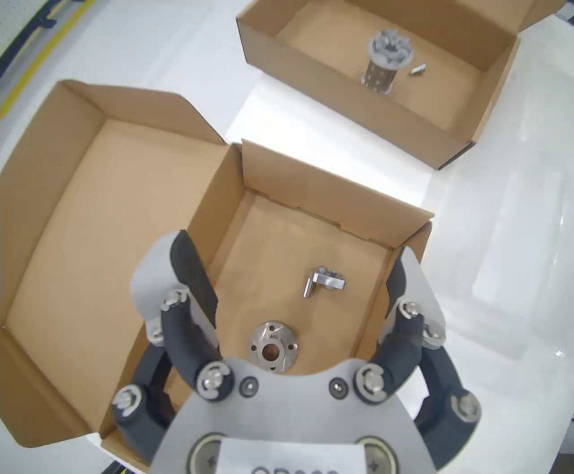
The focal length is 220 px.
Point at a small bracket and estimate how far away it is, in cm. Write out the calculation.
Pixel: (326, 280)
Edge pixels: (305, 284), (341, 275)
Size in pixels = √((341 - 305)² + (284 - 275)²) = 37 px
Real size ≈ 4.2 cm
Depth = focal length × real size / size in pixels = 220 × 4.2 / 37 = 25.0 cm
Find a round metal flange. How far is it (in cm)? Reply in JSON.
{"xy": [273, 347], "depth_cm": 24.7}
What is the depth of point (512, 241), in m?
0.26
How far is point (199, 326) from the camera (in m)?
0.08
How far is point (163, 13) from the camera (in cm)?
103.2
